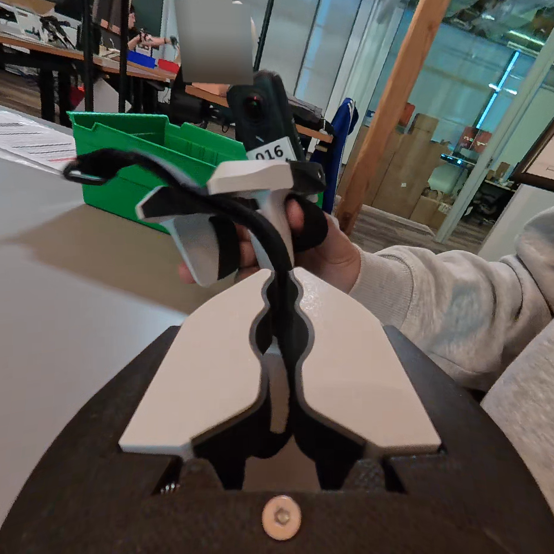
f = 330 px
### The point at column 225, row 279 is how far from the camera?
0.367 m

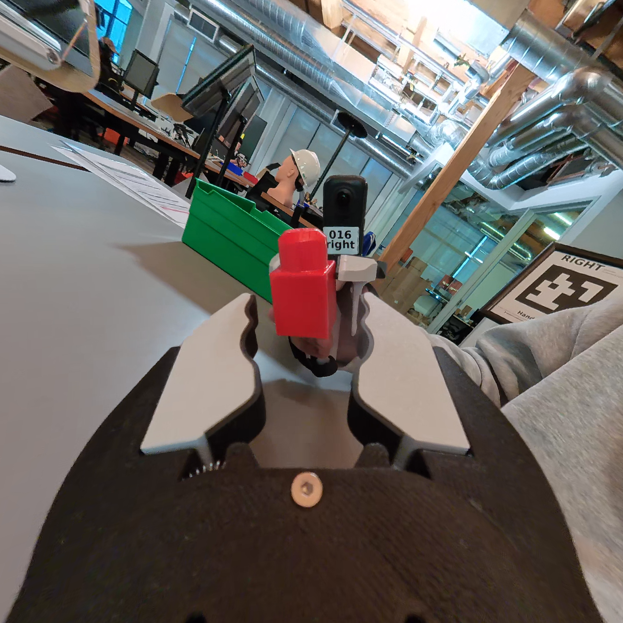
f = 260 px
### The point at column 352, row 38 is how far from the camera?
3.917 m

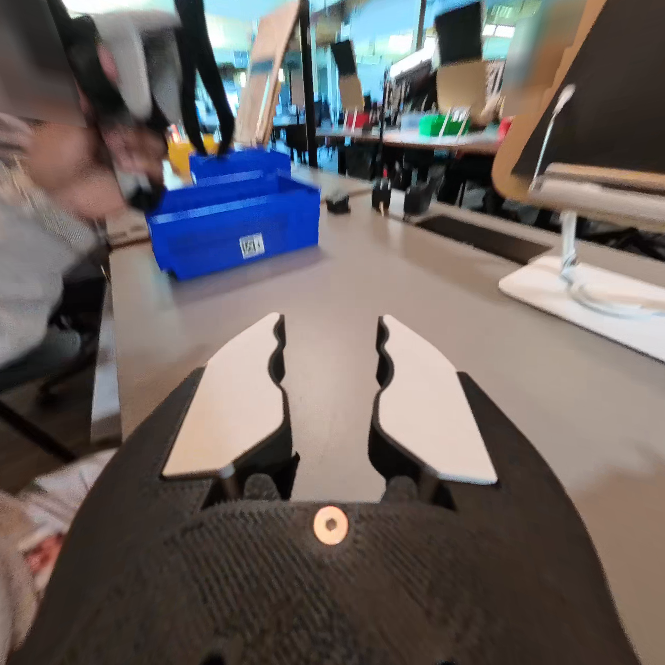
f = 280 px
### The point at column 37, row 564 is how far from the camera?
0.235 m

